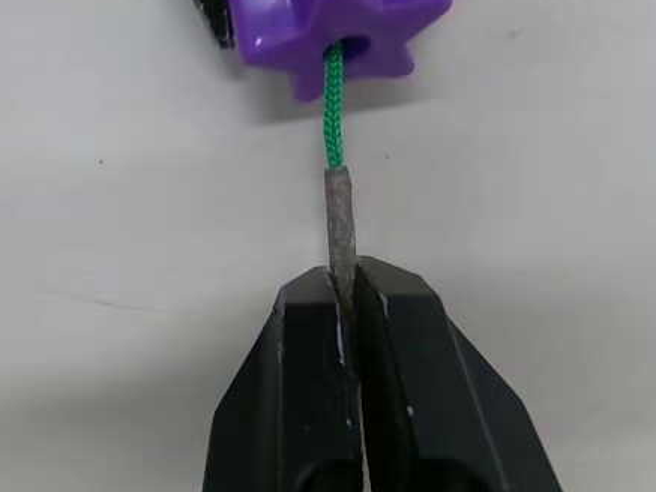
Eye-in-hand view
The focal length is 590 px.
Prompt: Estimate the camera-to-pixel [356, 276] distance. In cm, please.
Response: 8.9 cm

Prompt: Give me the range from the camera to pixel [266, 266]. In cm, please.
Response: 10.5 cm

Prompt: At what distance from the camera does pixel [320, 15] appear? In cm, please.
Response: 8.7 cm

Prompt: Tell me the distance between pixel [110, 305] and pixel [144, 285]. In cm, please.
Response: 0.7 cm

